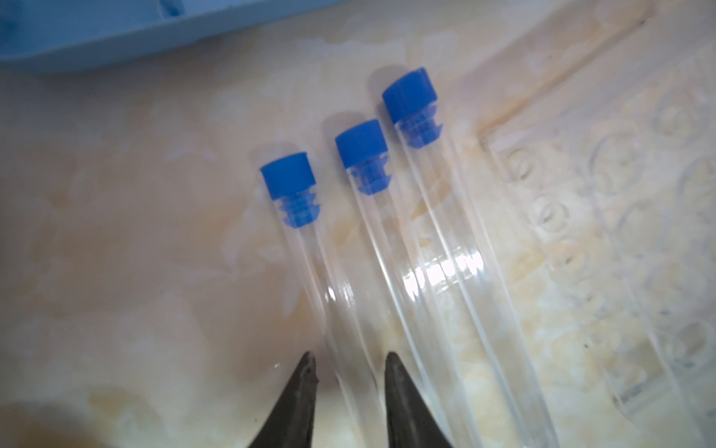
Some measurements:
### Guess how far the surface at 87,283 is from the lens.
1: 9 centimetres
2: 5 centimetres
1

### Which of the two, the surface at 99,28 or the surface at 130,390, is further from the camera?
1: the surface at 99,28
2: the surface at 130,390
2

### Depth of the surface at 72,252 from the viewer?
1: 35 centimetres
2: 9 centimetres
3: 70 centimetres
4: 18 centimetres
2

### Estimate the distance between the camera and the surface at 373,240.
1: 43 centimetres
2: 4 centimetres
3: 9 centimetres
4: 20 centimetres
3

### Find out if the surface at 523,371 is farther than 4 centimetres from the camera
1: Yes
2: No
1

